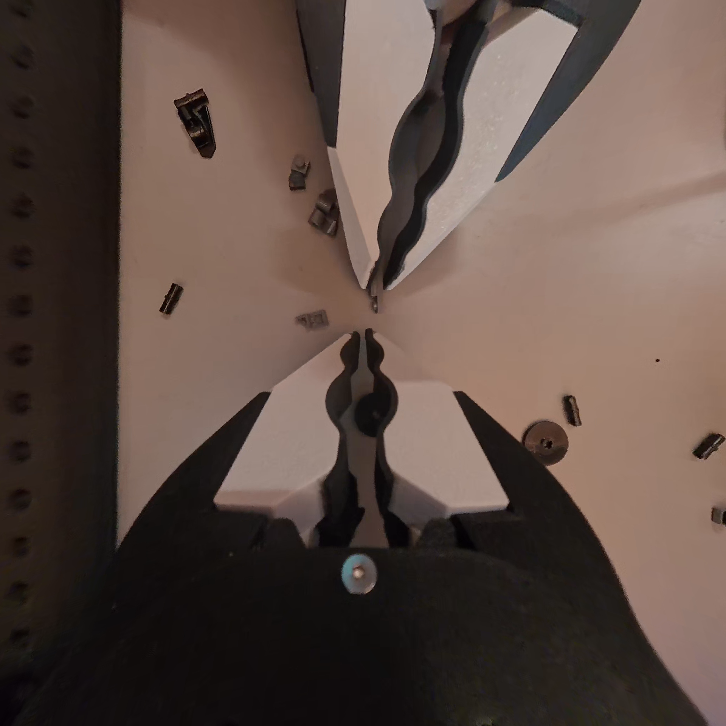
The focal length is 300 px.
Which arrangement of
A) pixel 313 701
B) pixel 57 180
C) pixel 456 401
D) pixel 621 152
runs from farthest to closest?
pixel 621 152
pixel 57 180
pixel 456 401
pixel 313 701

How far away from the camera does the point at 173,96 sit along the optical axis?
0.511 ft

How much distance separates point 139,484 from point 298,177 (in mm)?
179

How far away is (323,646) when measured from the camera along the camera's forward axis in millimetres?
42

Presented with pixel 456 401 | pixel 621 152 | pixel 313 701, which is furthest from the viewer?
pixel 621 152

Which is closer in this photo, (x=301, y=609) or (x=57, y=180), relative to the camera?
(x=301, y=609)

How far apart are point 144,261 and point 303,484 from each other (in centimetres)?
15.6

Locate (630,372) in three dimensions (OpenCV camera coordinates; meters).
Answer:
(0.146, 0.005, 0.166)

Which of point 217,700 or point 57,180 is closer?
point 217,700

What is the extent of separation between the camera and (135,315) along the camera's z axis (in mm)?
158

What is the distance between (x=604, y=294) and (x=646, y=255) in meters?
0.03

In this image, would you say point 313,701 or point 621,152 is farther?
point 621,152

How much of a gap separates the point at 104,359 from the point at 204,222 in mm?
85

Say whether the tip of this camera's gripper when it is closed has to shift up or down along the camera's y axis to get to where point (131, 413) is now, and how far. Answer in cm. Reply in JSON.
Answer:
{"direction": "down", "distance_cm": 4.1}

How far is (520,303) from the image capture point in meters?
0.16

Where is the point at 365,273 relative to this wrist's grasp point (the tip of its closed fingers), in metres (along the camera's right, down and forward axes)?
(0.001, -0.027, -0.009)

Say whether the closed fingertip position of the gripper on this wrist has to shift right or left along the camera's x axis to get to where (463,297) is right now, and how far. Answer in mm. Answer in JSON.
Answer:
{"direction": "right", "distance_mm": 53}

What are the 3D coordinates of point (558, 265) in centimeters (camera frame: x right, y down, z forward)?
(10.5, -5.2, 16.4)

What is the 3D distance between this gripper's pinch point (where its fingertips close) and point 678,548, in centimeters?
21.0

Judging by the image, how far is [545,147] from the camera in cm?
16.2

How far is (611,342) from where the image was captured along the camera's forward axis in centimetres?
16.6

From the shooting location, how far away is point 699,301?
0.17 metres

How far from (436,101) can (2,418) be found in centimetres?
25.9

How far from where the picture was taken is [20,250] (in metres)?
0.14

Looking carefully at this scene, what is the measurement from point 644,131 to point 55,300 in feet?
1.01

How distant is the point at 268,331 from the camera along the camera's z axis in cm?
16.1

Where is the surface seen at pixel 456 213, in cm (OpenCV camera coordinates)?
(3.7, -5.9, 12.0)
